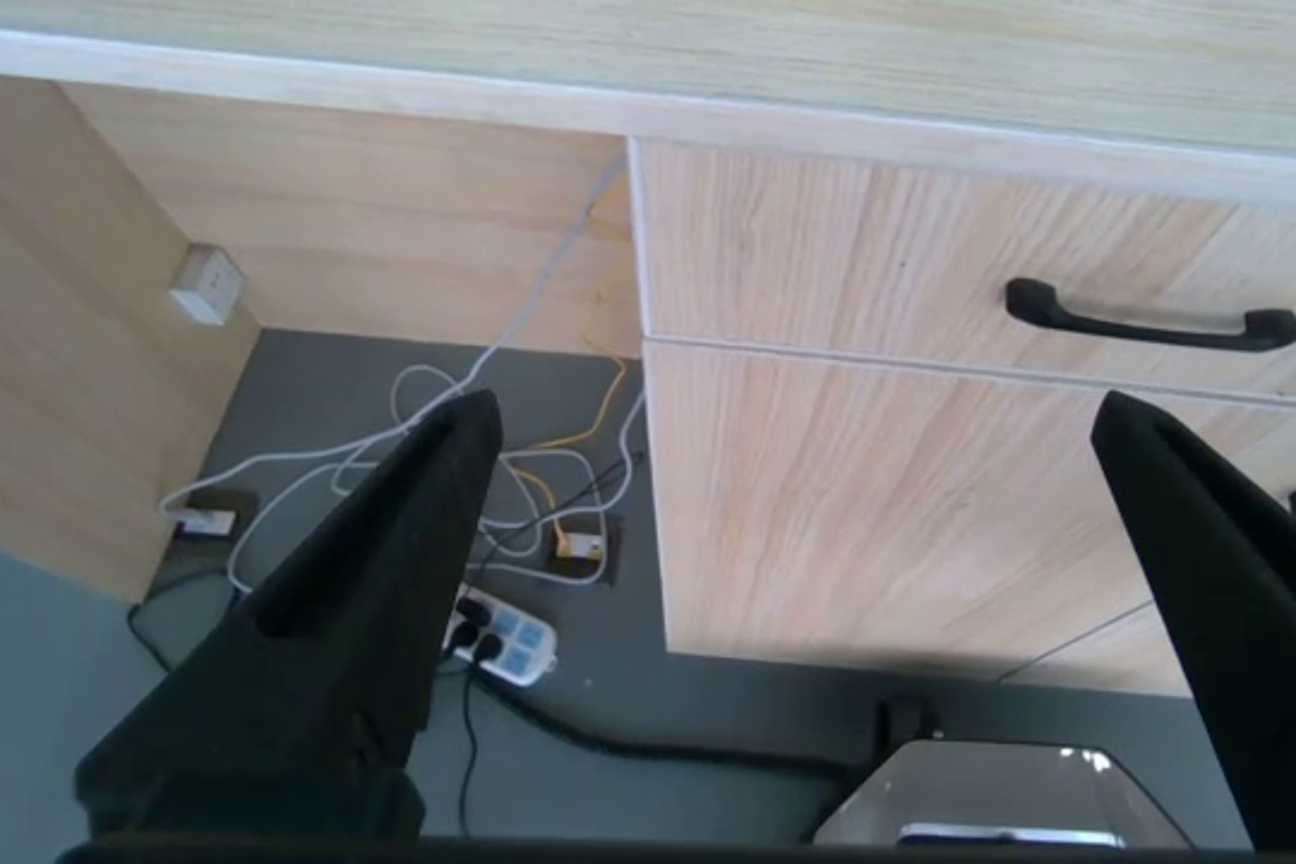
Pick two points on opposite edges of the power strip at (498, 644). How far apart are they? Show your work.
True size ≈ 8.6 cm
Opposite edges: (485, 673), (516, 608)
Size in pixels = √((516 − 485)² + (673 − 608)²) = 72 px
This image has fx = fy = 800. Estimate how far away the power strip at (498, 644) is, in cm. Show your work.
Depth = focal length × true size ÷ size in pixels = 800 × 8.6 ÷ 72 = 95.6 cm
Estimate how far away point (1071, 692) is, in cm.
104.7
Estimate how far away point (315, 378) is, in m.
1.13
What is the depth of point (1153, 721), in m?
1.04
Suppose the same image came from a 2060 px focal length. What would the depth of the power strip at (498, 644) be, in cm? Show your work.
Depth = focal length × true size ÷ size in pixels = 2060 × 8.6 ÷ 72 = 246.1 cm
